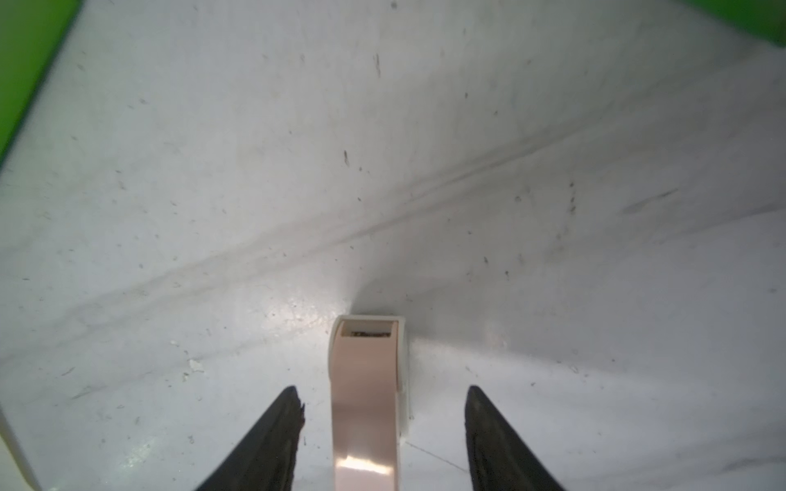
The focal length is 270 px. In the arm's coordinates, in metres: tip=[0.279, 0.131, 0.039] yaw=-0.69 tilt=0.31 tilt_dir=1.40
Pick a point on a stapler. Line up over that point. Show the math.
Stapler: pixel (365, 382)
Going straight down, the gripper lands at: (384, 402)
Offset right in the image ≈ -0.006 m
Offset up in the image ≈ 0.007 m
Image right, in the arm's axes = (cos(yaw), sin(yaw)) = (cos(-0.69), sin(-0.69)) = (0.771, -0.637)
Image up, in the arm's axes = (-sin(yaw), cos(yaw)) = (0.637, 0.771)
Move = offset right * image right + offset up * image up = -0.006 * (0.771, -0.637) + 0.007 * (0.637, 0.771) = (0.000, 0.009) m
Target = tip + move = (0.279, 0.131) + (0.000, 0.009) = (0.279, 0.140) m
Distance to move = sqrt(0.000^2 + 0.009^2) = 0.009 m
Lined up to begin with (within 0.02 m)? 0.009 < 0.02, so yes
